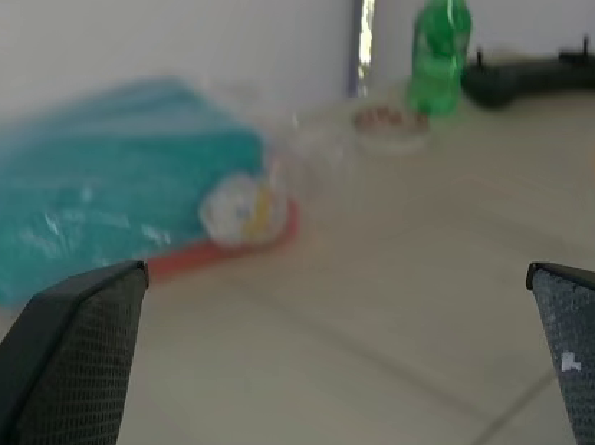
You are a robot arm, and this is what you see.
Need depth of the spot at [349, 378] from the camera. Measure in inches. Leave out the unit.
13.6
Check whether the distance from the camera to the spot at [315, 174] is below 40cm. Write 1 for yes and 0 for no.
0
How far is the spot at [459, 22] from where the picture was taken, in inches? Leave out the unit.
24.3
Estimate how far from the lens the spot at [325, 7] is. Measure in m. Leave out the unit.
0.909
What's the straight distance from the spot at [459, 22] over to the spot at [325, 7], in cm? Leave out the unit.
34.2
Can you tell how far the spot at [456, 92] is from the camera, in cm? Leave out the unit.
66.5
